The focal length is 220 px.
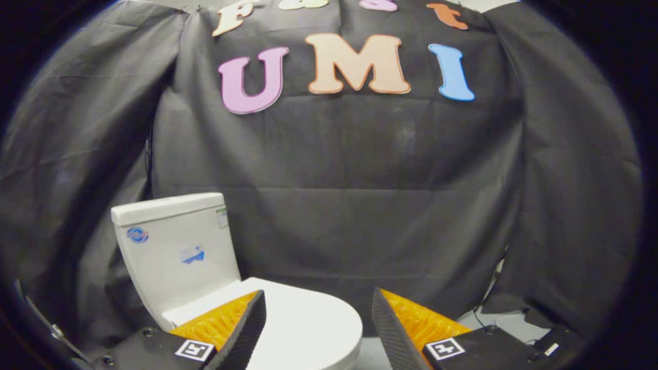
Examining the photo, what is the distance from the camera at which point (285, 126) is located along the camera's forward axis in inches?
28.79

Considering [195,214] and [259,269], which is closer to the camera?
[195,214]

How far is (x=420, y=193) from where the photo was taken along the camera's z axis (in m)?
0.720

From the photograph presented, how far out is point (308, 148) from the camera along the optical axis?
0.736m

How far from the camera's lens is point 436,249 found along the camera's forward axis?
2.371 feet

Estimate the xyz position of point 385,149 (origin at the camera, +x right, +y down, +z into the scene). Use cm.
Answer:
(18.5, -13.7, 70.2)

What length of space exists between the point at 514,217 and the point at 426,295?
515 millimetres

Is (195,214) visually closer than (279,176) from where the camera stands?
Yes

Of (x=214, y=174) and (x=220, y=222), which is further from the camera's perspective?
(x=214, y=174)

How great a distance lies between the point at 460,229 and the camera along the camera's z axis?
70.1 centimetres

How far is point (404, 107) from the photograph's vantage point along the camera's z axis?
668 millimetres

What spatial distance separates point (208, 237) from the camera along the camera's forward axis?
1.814 ft

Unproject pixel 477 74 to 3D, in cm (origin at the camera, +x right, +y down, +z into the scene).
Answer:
(56.8, -51.4, 60.6)

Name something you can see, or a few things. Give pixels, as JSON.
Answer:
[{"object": "pale floor", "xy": [374, 361]}]

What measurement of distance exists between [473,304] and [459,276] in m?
0.238

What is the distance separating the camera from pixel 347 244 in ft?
2.483

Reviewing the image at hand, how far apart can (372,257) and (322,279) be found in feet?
0.724

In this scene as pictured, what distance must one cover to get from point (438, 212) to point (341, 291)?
0.512m
